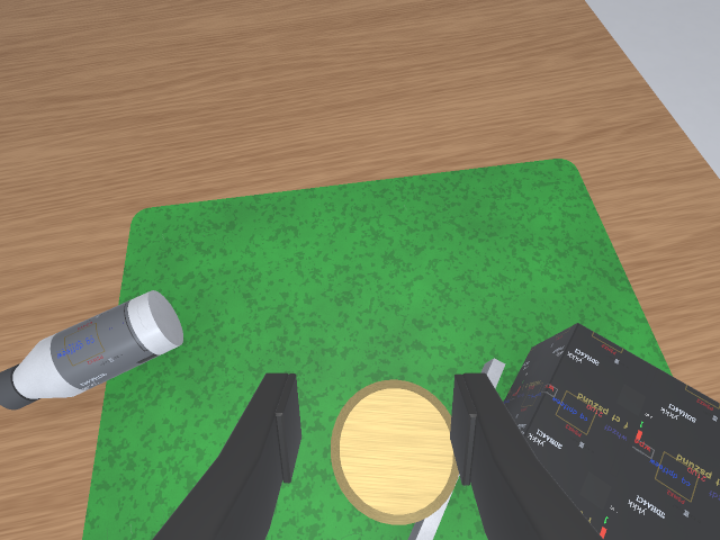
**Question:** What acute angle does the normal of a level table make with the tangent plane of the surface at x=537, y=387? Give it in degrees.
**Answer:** 0°.

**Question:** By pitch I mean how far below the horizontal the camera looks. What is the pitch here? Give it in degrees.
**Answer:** 66°.

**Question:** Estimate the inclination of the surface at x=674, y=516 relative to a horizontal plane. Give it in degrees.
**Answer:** 0°.

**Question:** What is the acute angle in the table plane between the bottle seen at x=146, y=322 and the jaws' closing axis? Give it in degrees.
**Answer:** 28°.

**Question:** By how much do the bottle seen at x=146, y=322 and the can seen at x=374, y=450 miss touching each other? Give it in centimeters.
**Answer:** 14.4 centimetres.

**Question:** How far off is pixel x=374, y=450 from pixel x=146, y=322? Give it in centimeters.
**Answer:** 19.9 centimetres.

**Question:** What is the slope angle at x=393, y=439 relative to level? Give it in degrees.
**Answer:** 0°.

